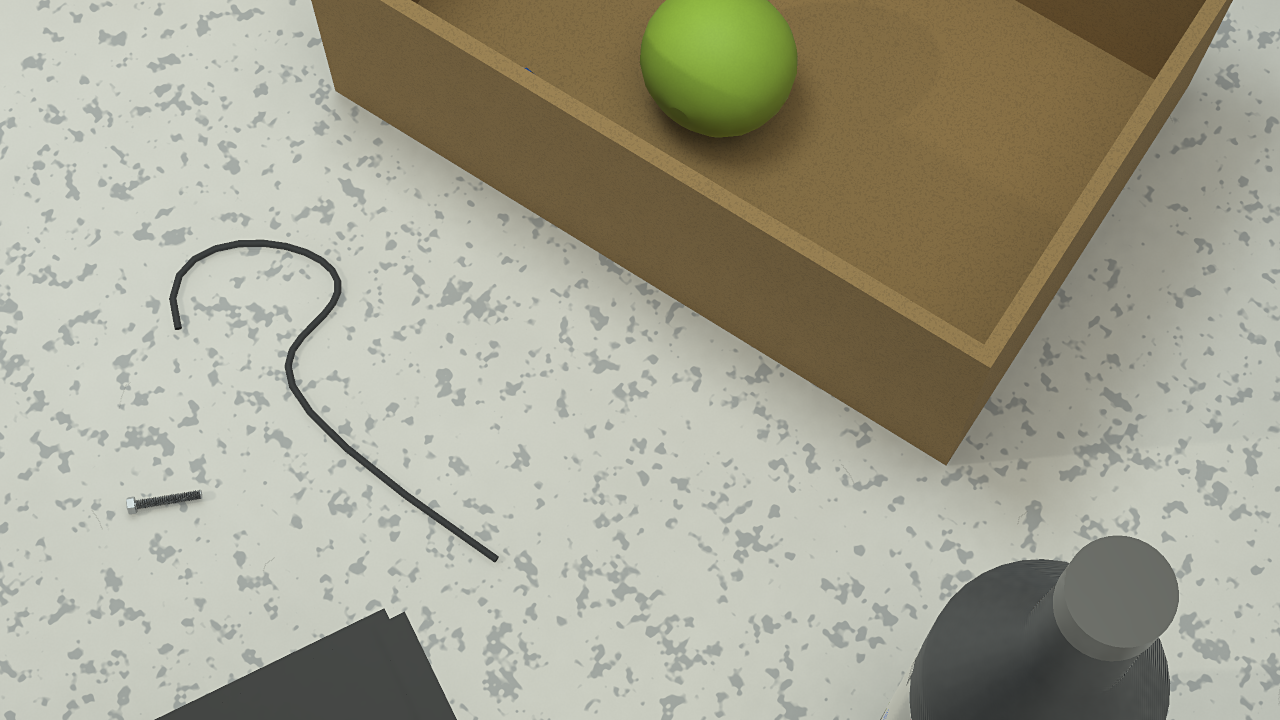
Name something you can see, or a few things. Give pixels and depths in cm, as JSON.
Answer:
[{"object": "bottle", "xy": [1050, 641], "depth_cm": 63.8}]

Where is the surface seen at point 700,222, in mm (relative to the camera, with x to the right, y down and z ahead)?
(22, -51, 867)

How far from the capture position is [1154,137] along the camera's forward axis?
3.185 ft

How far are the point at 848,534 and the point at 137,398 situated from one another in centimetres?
29.0

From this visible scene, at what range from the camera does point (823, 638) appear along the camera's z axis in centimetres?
91.1

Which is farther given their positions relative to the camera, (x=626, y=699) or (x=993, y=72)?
(x=993, y=72)

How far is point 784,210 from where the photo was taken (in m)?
0.97

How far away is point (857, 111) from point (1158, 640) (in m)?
0.33

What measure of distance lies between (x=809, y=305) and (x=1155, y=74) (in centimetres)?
21.4

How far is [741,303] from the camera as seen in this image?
36.03 inches

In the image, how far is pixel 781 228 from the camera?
2.751 ft

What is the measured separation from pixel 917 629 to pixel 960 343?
142mm

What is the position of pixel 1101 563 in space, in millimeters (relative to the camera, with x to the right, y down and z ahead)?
(121, 53, 612)

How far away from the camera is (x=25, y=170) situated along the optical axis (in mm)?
975

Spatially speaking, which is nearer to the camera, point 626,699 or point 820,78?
point 626,699

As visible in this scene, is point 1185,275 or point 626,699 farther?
point 1185,275

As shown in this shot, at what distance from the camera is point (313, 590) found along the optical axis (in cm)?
91.7

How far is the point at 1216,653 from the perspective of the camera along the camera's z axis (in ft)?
2.99
